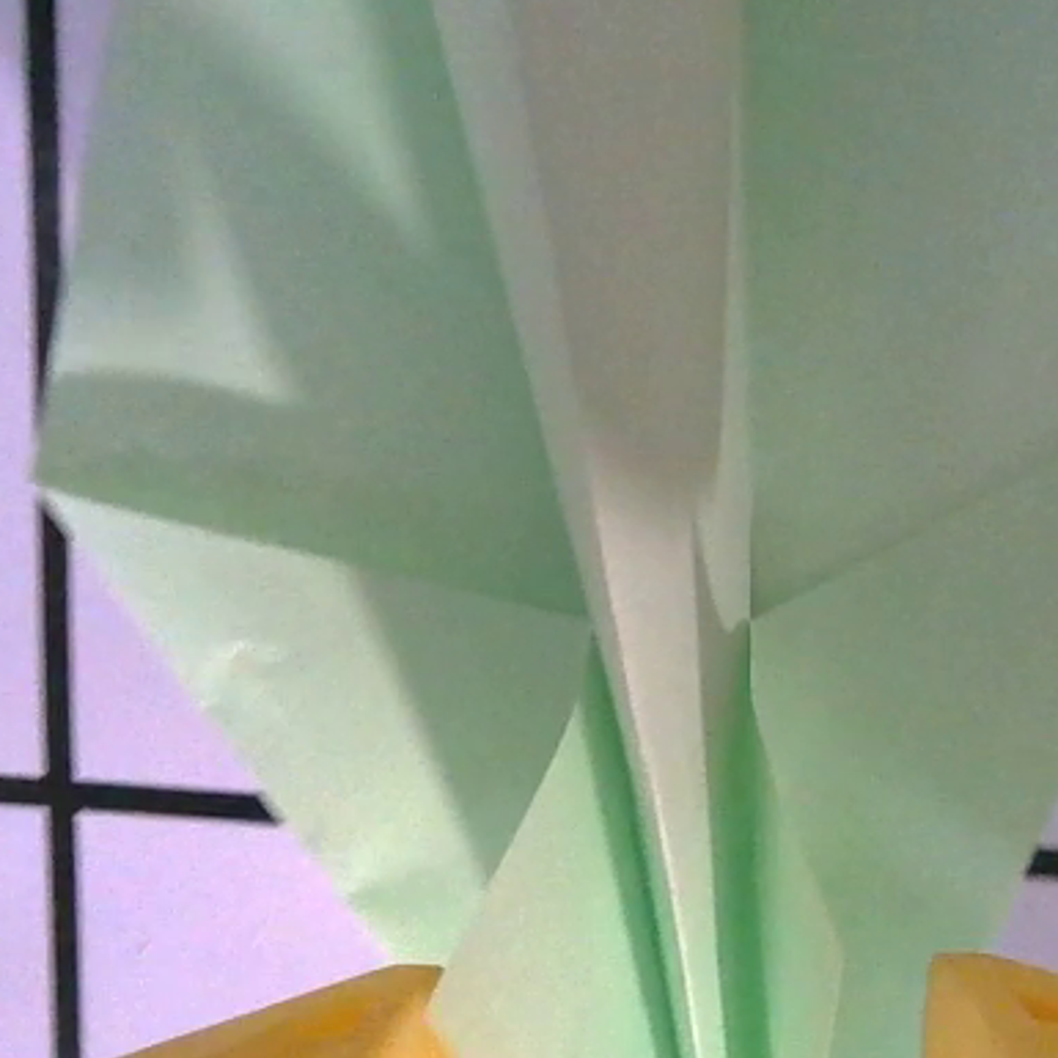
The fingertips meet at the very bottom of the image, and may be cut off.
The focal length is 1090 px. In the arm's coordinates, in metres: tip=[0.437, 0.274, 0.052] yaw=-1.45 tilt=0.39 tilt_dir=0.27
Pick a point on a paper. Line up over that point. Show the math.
Paper: at (801, 325)
Spot straight below the gripper: (697, 918)
Offset right in the image ≈ 0.012 m
Offset up in the image ≈ 0.065 m
Image right, in the arm's axes = (cos(yaw), sin(yaw)) = (cos(-1.45), sin(-1.45)) = (0.121, -0.993)
Image up, in the arm's axes = (-sin(yaw), cos(yaw)) = (0.993, 0.121)
Move = offset right × image right + offset up × image up = 0.012 × (0.121, -0.993) + 0.065 × (0.993, 0.121) = (0.066, -0.004) m
Target = tip + move = (0.437, 0.274) + (0.066, -0.004) = (0.503, 0.270) m
Length of the move = √(0.066² + (-0.004)²) = 0.066 m
Lined up before moving (within 0.02 m)? 0.066 ≥ 0.02, so no
